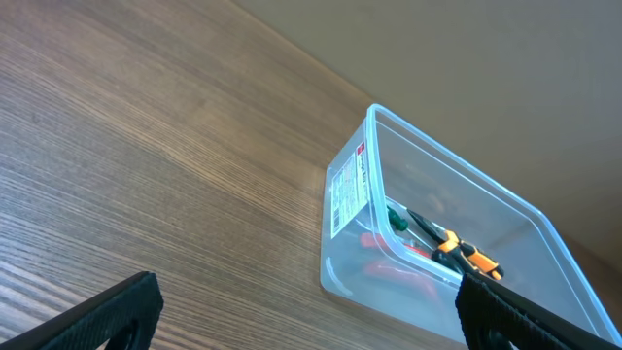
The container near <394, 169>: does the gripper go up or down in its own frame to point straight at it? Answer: It's down in the gripper's frame.
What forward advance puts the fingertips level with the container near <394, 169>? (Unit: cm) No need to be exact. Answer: Something like 28cm.
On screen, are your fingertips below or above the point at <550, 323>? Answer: The fingertips appear above the point at <550, 323> in the shot.
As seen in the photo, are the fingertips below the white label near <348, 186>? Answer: Yes.
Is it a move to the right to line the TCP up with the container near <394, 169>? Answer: Yes.
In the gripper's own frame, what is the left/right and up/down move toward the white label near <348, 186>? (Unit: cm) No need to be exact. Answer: The gripper should go 3cm right and 7cm down.
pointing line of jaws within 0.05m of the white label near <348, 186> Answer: No.
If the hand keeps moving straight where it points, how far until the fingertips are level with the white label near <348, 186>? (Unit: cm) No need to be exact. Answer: Around 19cm to go.
